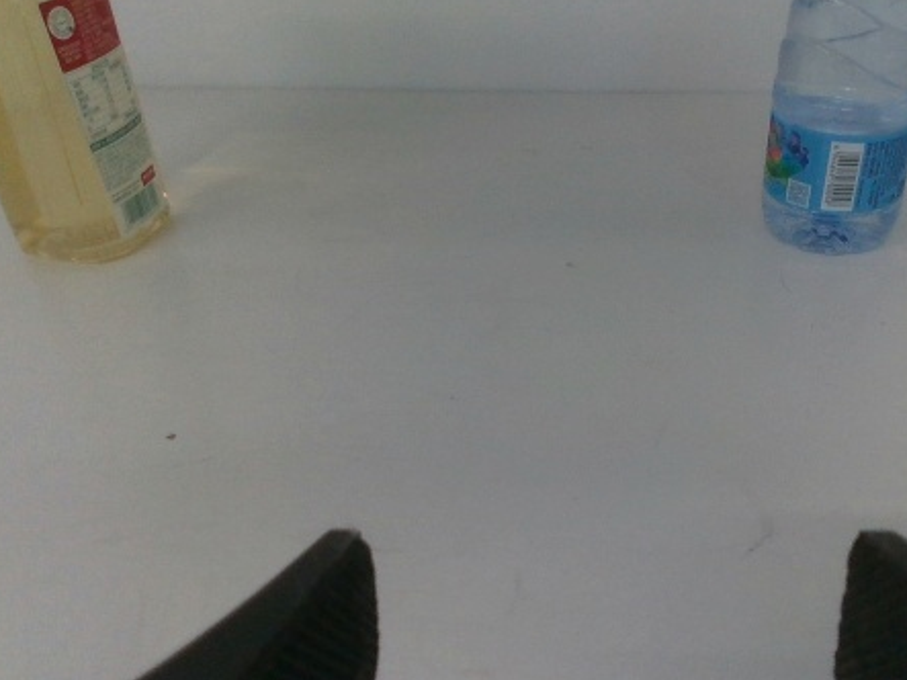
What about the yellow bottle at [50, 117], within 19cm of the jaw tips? No
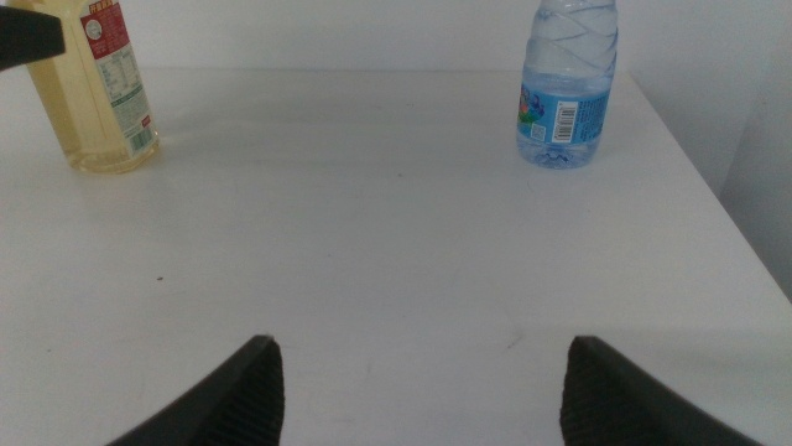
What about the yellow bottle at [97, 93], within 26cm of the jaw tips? No
